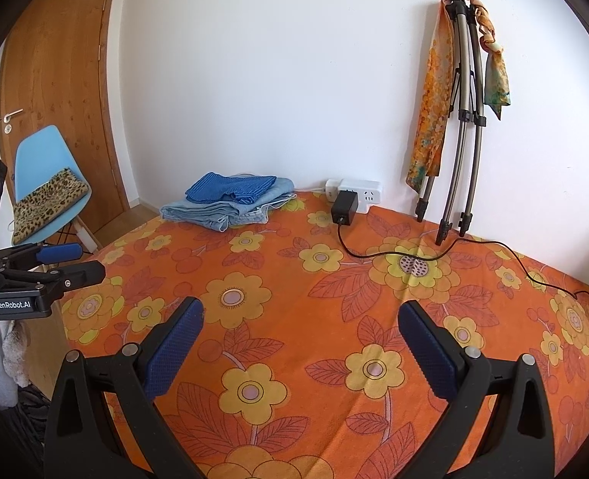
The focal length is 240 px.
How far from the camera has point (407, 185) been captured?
0.475 metres

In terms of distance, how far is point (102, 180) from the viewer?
48.13 inches

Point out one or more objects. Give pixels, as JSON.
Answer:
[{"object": "leopard bag", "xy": [45, 194]}]

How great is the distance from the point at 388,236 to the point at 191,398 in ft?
1.374

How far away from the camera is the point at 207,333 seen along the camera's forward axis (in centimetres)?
26.7

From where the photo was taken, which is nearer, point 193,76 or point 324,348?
point 324,348

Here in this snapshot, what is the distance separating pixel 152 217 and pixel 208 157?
804 millimetres

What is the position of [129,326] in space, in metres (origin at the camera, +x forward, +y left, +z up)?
(0.265, 0.241, -0.128)

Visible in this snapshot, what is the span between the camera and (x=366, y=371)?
0.218 meters

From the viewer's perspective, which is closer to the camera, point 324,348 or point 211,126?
point 324,348

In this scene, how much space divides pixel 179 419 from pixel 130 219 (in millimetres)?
1612

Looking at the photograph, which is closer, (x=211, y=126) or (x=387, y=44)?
(x=387, y=44)

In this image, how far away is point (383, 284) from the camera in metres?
0.329

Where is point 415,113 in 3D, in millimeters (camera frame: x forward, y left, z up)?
(386, -245, 257)

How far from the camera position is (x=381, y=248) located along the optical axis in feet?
1.321

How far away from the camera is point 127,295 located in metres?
0.319

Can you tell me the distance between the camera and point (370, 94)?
41.6cm

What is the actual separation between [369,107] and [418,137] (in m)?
0.125
